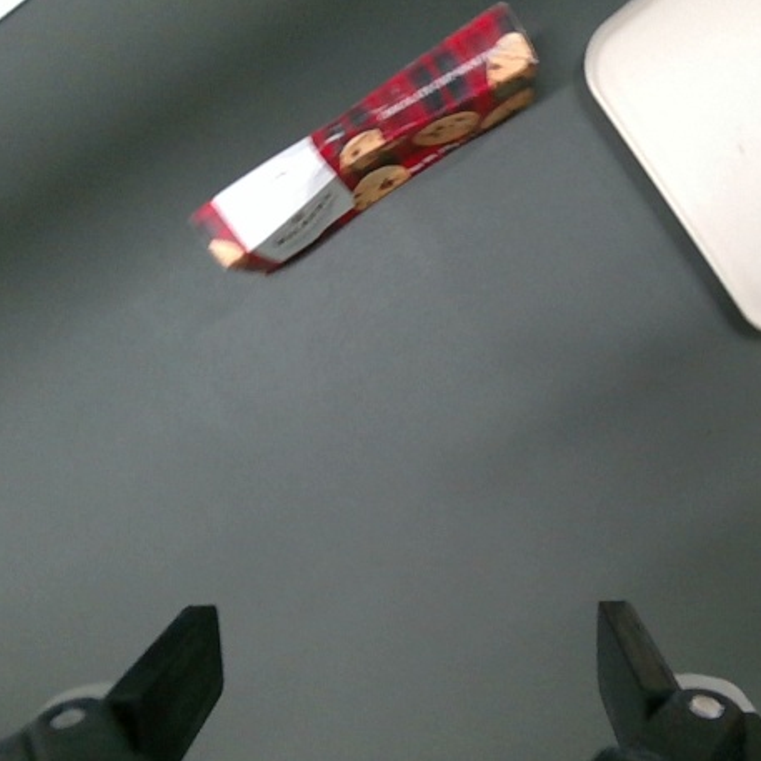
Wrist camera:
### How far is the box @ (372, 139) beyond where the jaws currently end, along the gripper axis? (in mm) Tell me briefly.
Still 263 millimeters.

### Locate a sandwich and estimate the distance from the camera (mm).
I can't see the sandwich here.

